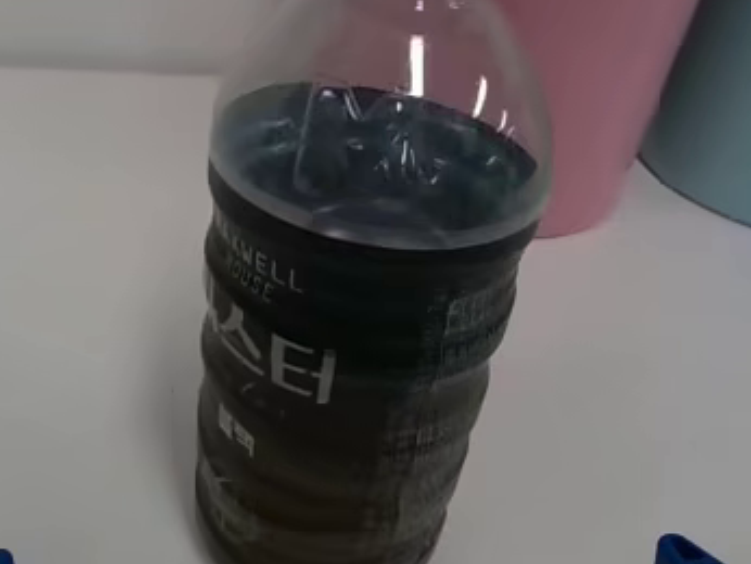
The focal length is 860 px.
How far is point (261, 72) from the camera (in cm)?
15.6
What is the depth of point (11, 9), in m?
0.443
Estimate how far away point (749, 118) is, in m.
0.403
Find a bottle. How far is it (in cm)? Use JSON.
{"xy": [378, 185], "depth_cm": 14.8}
